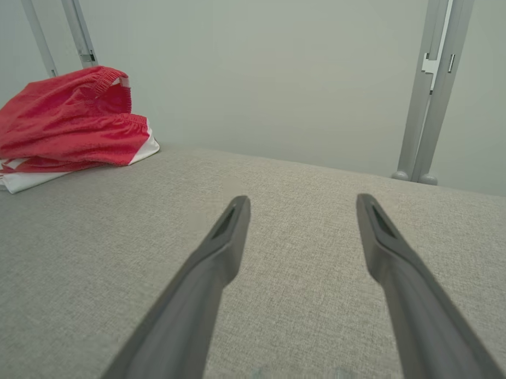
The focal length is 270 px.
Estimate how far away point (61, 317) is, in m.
0.186
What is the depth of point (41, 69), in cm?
73.3
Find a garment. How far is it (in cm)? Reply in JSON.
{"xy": [63, 122], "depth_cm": 35.6}
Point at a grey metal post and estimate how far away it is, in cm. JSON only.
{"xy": [437, 94], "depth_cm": 55.5}
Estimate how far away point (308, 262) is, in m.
0.223
